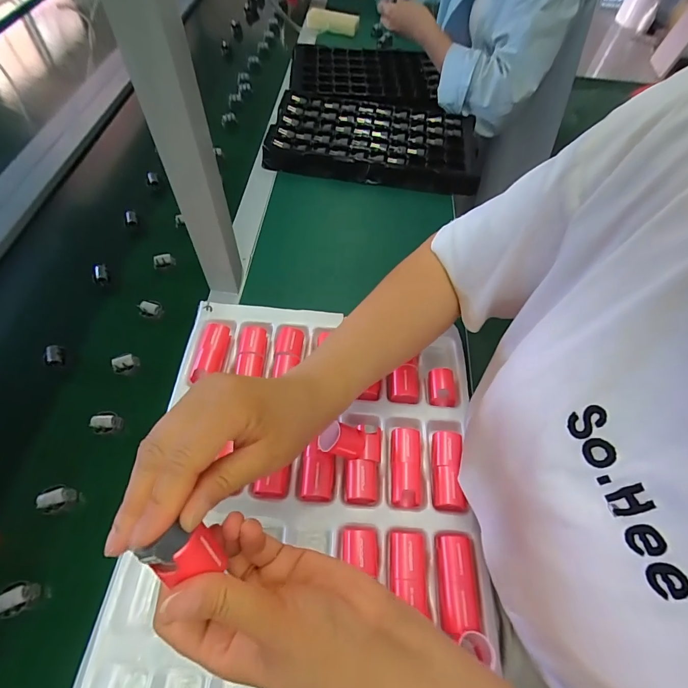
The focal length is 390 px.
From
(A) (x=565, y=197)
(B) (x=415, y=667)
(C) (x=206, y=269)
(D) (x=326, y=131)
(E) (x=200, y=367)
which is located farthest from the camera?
(D) (x=326, y=131)

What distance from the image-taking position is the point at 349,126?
685 millimetres

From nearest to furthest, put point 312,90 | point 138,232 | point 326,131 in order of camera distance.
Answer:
1. point 138,232
2. point 326,131
3. point 312,90

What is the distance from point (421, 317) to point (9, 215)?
0.588m

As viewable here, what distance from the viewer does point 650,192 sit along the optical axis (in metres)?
0.215

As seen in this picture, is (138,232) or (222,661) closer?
(222,661)

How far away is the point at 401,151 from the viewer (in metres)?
0.657

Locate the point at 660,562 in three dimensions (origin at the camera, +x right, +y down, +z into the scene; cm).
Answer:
(14.5, 10.0, 17.7)

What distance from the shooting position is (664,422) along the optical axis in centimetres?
19.3

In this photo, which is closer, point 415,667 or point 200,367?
point 415,667

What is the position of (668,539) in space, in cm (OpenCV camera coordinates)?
(15.1, 9.1, 17.9)

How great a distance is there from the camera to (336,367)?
0.310 meters

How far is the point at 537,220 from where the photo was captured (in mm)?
284

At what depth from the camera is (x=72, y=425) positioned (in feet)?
1.458

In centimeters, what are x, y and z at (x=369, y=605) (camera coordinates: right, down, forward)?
(1.5, 14.9, 22.0)

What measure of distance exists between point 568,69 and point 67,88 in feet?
3.415

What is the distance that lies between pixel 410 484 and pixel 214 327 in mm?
272

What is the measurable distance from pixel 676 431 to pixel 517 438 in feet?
0.272

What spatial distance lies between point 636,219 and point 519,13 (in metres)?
0.692

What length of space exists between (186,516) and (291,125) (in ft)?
2.211

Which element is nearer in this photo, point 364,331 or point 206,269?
point 364,331

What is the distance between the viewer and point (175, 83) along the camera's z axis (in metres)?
0.295

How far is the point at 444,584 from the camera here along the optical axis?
1.097 ft
